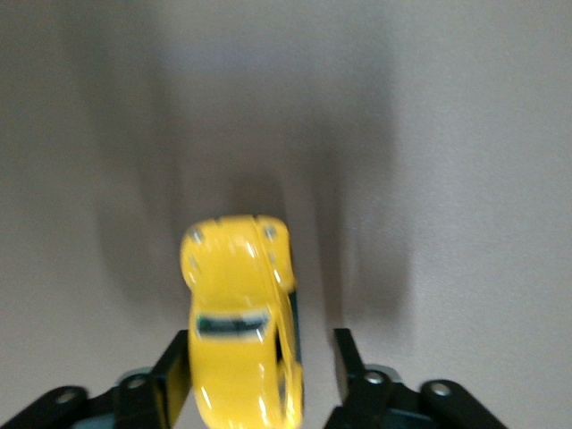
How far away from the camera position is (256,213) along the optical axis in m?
0.155

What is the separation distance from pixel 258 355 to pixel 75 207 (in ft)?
0.376

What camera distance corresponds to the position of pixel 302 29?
14.1 centimetres

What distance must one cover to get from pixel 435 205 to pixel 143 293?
0.466ft

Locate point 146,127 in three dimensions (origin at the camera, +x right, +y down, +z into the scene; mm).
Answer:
(-64, -40, 155)

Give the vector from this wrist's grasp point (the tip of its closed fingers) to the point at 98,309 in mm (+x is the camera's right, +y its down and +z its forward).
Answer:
(-85, -13, 9)

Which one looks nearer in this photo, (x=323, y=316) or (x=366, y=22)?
(x=366, y=22)

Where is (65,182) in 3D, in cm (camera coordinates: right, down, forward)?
(-10.6, -1.6, 16.4)

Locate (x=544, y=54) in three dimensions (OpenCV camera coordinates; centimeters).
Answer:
(9.9, -6.2, 13.3)

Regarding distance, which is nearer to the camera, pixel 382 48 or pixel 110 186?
pixel 382 48

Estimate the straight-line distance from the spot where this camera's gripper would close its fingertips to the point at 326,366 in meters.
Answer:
0.032

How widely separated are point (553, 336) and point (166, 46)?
21.0cm

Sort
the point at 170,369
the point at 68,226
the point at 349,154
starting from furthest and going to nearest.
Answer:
the point at 68,226 → the point at 349,154 → the point at 170,369

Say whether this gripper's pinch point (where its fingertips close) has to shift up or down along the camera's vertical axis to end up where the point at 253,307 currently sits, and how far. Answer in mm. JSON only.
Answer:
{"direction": "up", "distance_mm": 26}

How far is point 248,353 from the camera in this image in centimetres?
12.2

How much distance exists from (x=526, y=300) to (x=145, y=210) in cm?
17.5

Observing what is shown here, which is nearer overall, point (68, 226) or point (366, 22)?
point (366, 22)

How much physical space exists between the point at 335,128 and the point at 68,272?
147mm

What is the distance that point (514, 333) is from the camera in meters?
0.151

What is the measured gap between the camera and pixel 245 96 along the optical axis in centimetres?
14.8

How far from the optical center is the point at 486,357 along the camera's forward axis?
154mm

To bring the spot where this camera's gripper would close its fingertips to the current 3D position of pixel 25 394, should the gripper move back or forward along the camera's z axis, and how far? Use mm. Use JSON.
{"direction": "forward", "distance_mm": 22}

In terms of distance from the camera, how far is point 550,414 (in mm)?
154

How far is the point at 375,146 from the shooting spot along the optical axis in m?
0.145

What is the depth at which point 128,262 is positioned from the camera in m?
0.167

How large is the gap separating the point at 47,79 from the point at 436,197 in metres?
0.181

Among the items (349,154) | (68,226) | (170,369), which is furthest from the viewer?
(68,226)
